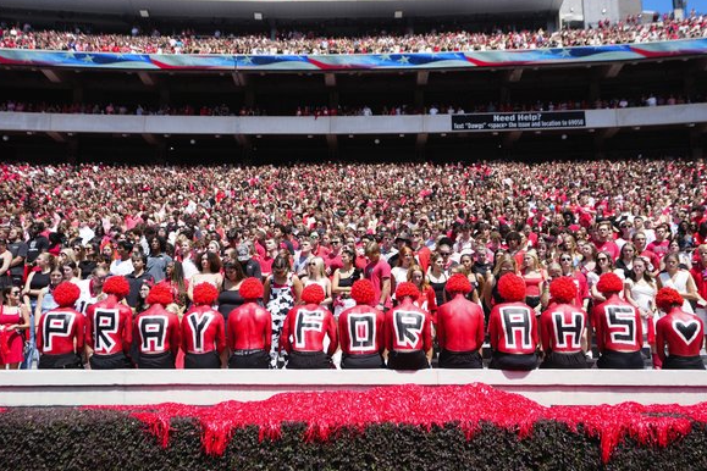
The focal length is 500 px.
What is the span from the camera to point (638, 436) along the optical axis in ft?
12.3

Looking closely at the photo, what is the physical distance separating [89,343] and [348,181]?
1823cm

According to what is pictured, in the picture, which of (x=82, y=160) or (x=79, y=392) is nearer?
(x=79, y=392)

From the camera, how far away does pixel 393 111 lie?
103 feet

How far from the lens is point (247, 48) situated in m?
32.0

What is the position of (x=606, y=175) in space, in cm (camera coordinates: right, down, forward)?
(1129, -269, 2235)

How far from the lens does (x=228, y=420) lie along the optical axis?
3.92m

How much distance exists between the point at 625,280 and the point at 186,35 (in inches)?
1427

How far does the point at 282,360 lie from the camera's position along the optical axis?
7291mm

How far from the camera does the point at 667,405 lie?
4.36m

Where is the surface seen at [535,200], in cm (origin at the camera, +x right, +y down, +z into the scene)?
(703, -134, 1935)

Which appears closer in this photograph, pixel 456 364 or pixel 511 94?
pixel 456 364

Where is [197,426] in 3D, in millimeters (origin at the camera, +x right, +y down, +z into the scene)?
(-1232, 1508, 3933)

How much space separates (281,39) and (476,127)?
1596 cm

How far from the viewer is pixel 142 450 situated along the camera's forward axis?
3.94 m

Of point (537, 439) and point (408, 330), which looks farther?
point (408, 330)

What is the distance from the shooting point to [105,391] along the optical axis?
5.24 meters

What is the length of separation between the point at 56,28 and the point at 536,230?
37.9 meters

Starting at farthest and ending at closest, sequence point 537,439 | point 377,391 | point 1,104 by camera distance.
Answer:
point 1,104 → point 377,391 → point 537,439

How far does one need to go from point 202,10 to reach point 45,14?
11173 mm

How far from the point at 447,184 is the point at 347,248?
14.7m

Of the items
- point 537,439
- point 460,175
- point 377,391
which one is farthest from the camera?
point 460,175

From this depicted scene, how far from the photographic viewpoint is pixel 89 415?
4.12 meters
